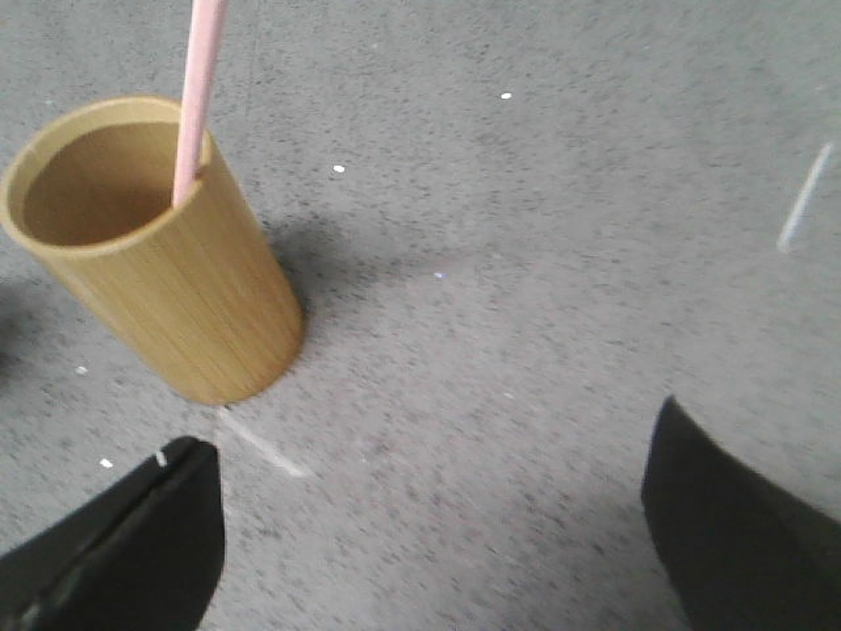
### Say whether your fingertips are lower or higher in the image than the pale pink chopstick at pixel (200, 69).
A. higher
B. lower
B

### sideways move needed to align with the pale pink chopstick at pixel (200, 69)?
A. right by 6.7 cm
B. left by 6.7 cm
B

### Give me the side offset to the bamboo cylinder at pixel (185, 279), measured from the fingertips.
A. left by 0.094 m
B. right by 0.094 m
A

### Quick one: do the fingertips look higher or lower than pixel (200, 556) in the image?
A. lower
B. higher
B

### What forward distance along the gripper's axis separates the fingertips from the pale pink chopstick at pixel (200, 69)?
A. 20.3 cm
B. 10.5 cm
B

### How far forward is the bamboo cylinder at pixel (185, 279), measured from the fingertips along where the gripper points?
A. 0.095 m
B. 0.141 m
B

